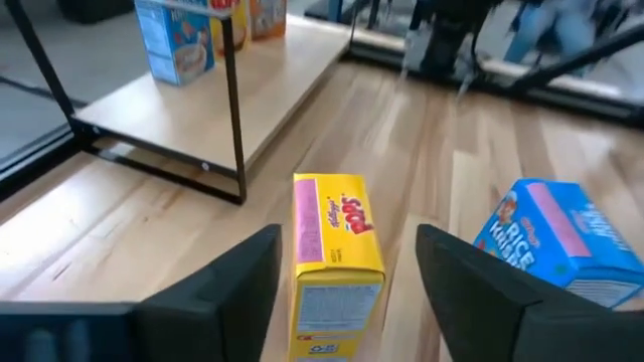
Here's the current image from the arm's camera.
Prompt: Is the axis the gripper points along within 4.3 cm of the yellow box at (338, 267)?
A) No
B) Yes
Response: B

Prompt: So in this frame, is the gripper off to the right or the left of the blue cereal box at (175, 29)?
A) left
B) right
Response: B

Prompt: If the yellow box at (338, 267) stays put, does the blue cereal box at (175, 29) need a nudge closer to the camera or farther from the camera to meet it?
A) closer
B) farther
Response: A

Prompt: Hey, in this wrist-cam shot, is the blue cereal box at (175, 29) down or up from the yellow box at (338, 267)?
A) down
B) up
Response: B

